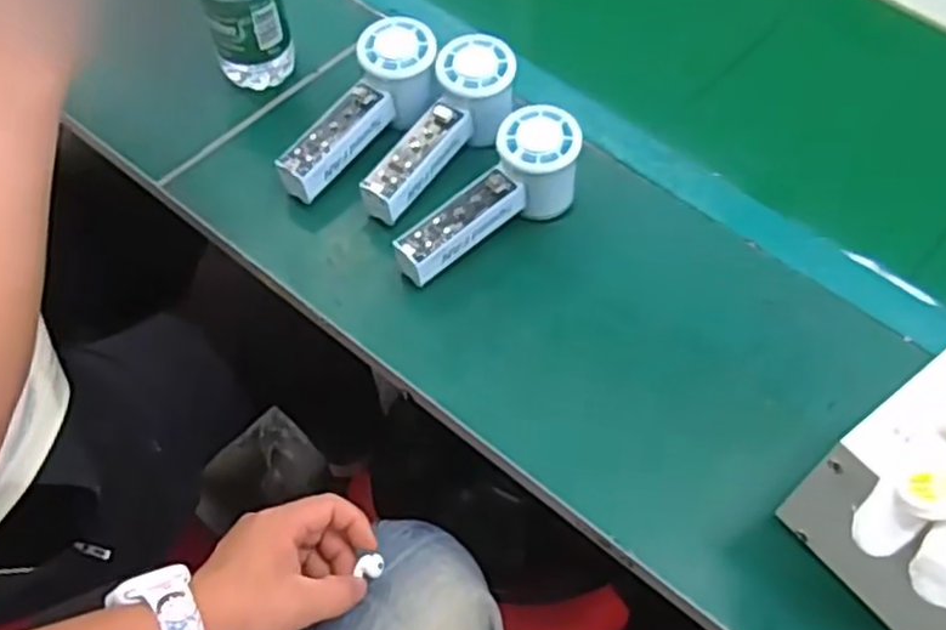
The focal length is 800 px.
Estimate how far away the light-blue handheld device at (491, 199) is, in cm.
56.5
